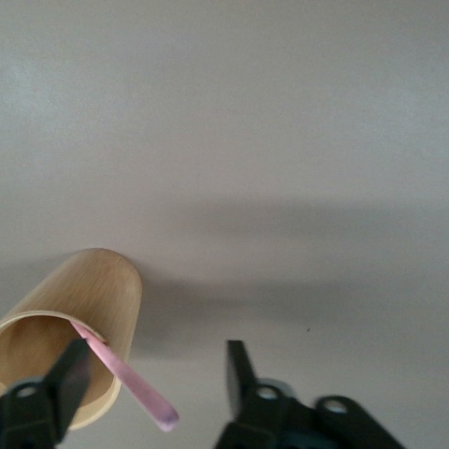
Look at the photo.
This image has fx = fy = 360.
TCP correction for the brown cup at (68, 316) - 5.3 centimeters to the left / 0.5 centimeters up
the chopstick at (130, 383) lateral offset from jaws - 1.3 centimeters to the left
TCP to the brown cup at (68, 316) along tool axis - 3.8 centimeters
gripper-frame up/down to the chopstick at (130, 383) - 0.9 centimeters down
